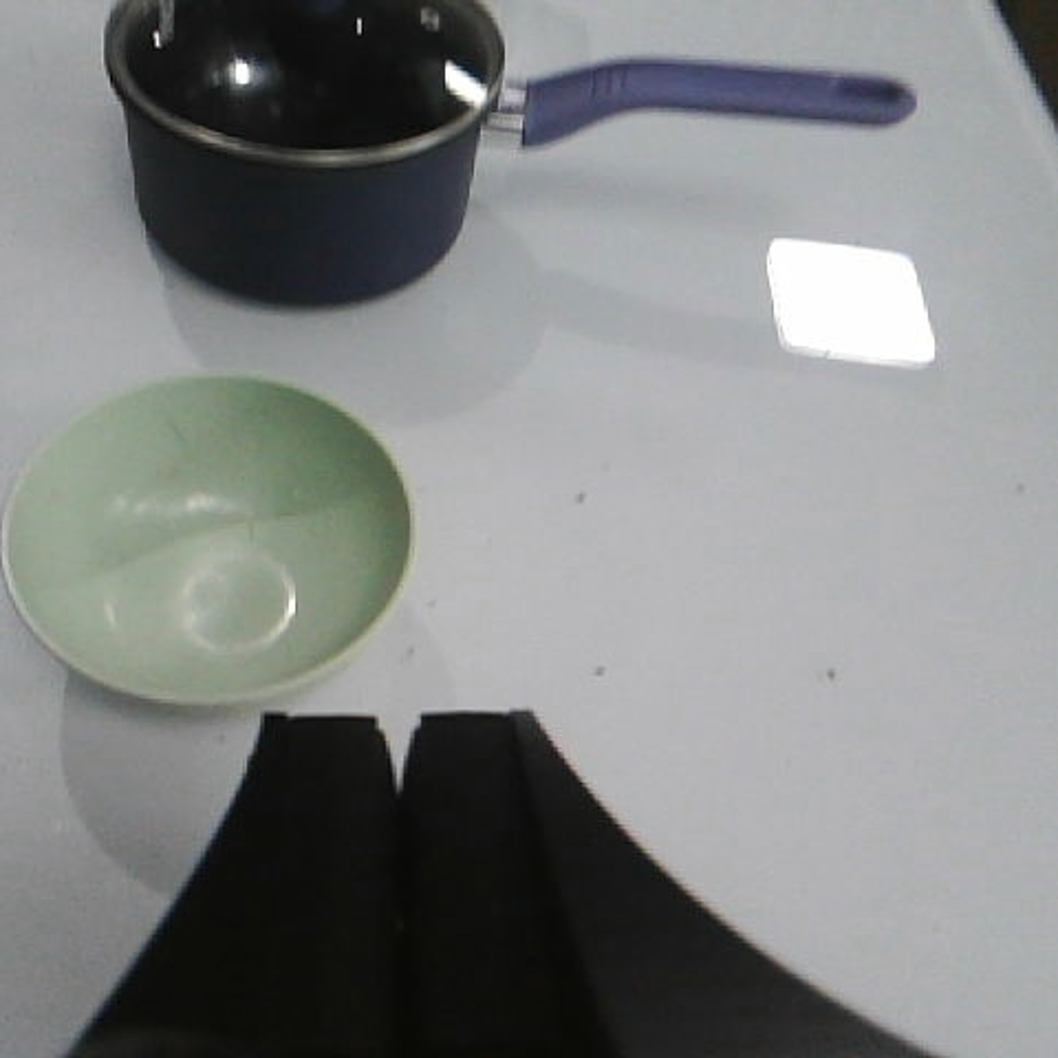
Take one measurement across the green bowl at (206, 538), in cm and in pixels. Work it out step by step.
Real span ≈ 13.5 cm
Edges: (3, 541), (411, 541)
Apparent span = 411 - 3 = 408 px
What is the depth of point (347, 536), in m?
0.406
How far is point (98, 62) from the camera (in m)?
0.594
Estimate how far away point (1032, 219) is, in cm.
58.1
